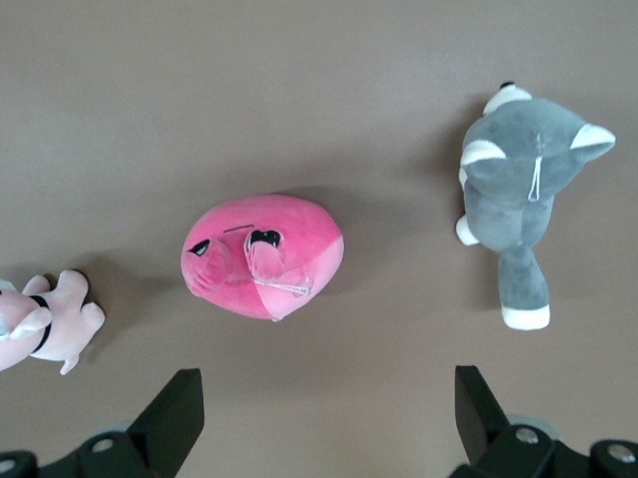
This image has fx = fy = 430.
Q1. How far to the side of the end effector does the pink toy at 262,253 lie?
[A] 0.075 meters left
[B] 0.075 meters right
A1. A

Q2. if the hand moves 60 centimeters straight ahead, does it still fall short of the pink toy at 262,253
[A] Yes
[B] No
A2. B

